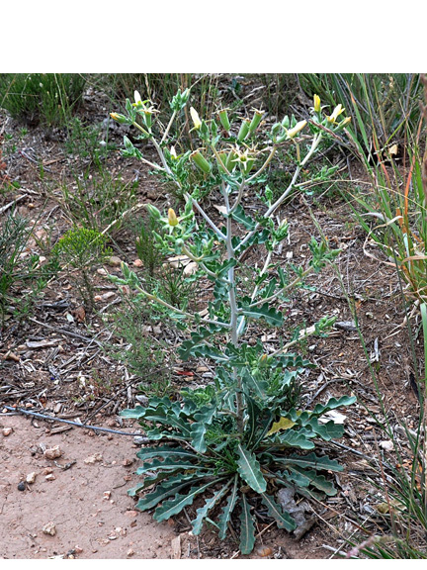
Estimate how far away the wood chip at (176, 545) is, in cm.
254.7
